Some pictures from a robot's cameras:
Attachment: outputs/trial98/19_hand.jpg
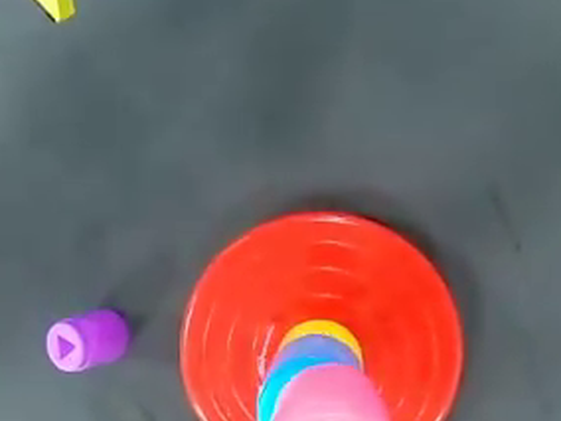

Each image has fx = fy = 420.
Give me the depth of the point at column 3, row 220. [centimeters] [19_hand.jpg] 29.2 centimetres
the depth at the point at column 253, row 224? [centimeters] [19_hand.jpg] 25.9 centimetres
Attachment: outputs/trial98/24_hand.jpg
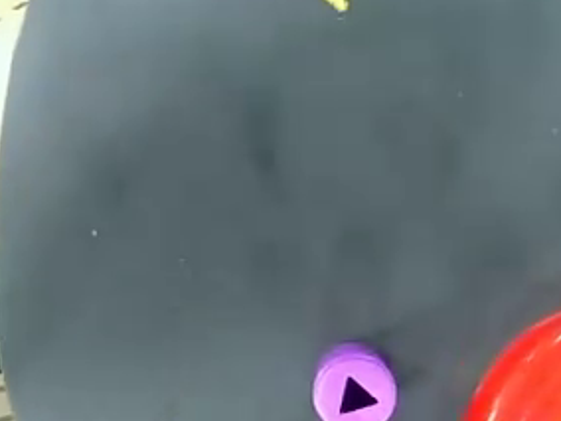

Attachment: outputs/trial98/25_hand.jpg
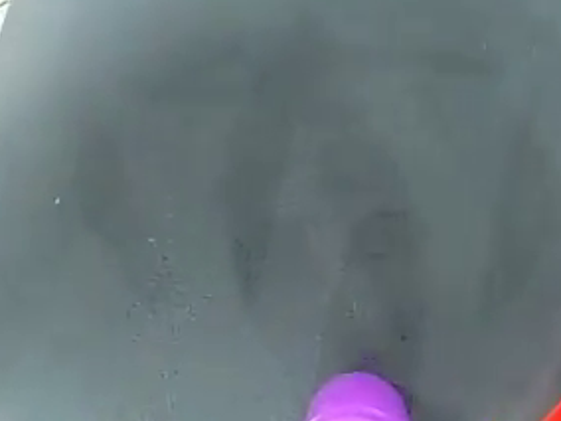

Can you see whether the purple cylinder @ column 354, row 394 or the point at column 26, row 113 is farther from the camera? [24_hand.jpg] The point at column 26, row 113
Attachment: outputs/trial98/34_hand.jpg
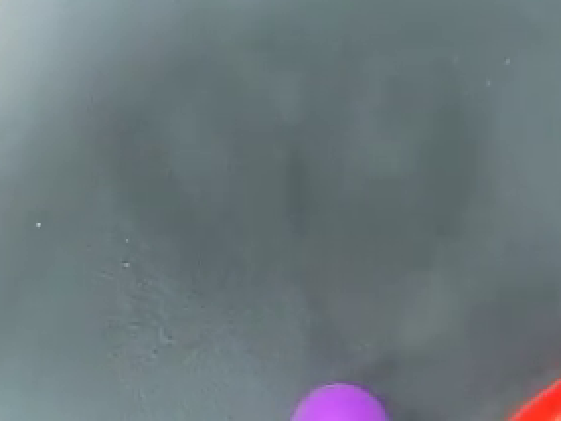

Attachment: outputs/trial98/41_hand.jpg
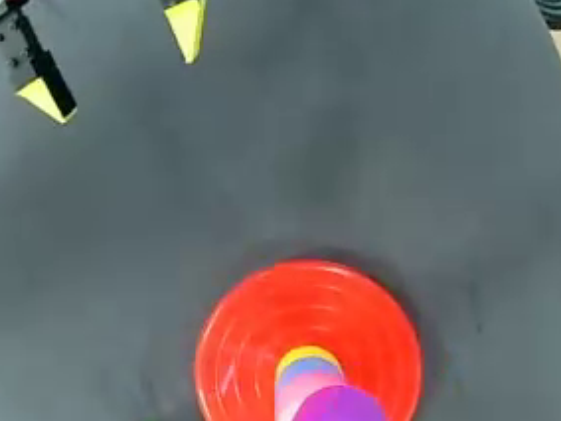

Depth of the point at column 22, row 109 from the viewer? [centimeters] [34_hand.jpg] 20.5 centimetres
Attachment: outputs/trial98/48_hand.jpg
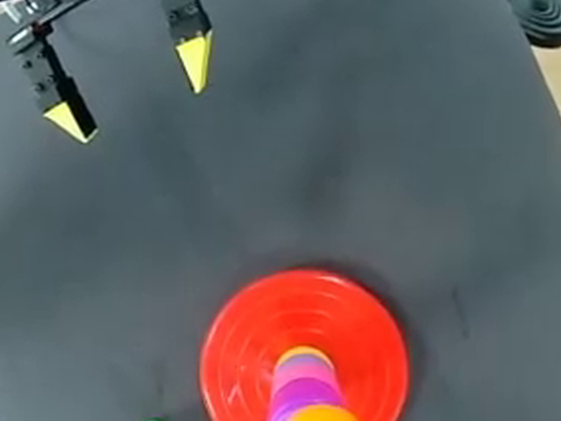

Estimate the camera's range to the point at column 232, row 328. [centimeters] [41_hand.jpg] 28.8 centimetres
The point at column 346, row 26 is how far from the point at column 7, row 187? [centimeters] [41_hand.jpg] 35.4 centimetres
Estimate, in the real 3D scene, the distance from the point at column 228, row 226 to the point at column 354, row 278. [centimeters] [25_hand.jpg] 5.1 centimetres
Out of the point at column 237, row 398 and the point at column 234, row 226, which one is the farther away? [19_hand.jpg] The point at column 234, row 226
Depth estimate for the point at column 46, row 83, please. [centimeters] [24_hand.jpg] 27.1 centimetres
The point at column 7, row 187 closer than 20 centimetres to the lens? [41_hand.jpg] No
